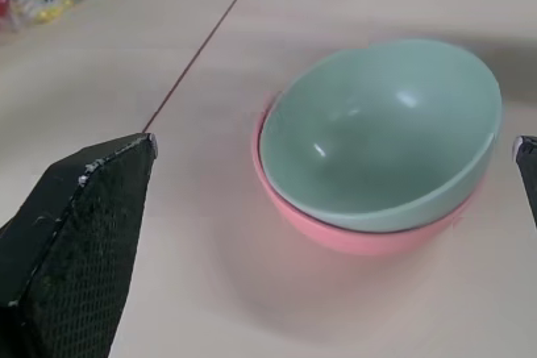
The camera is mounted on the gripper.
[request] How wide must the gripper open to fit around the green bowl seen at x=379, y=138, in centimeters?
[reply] about 11.9 cm
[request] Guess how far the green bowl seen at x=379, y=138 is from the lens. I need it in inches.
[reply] about 12.5 in
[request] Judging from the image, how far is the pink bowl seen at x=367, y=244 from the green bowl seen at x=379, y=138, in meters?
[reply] about 0.096 m
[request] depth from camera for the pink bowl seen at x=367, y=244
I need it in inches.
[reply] about 9.3 in
